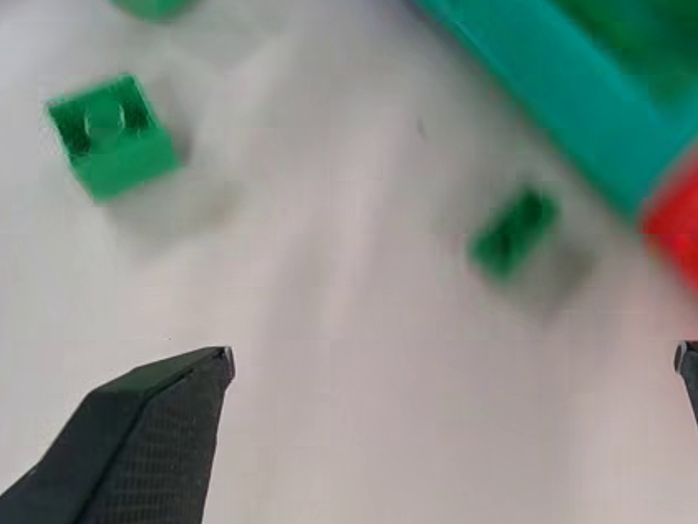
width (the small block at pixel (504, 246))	0.6 inches
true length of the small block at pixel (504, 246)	1.3 inches
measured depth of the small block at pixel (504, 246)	8.4 inches
